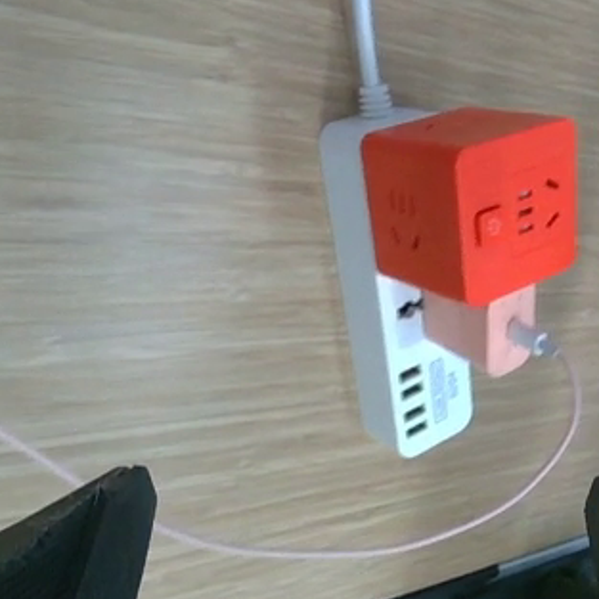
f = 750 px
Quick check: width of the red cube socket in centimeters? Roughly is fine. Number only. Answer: 8
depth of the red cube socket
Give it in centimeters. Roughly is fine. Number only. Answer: 26
